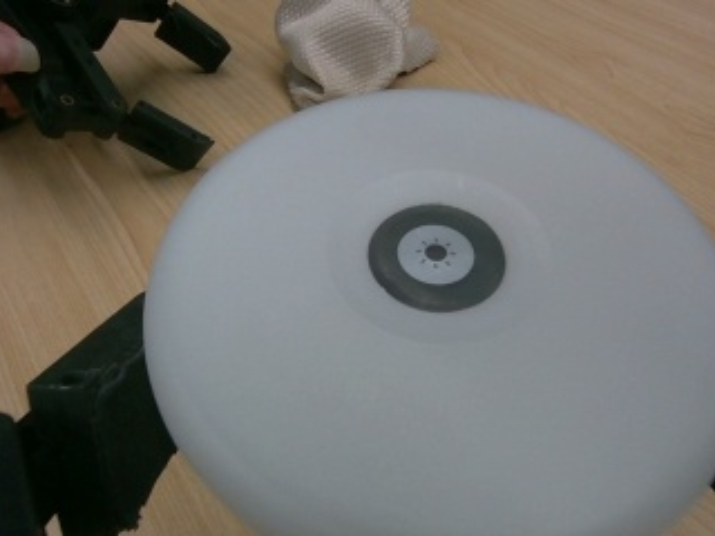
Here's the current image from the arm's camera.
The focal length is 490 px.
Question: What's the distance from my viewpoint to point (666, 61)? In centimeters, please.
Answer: That's 31.2 centimeters.

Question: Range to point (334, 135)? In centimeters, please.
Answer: I'd estimate 8.5 centimeters.

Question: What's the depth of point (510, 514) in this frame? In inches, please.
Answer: 2.0 inches from the camera.

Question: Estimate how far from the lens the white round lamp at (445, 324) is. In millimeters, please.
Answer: The camera is 65 millimeters from the white round lamp at (445, 324).

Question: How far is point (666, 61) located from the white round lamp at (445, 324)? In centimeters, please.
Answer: 34.6 centimeters or so.

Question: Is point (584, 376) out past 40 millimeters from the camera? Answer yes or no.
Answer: yes

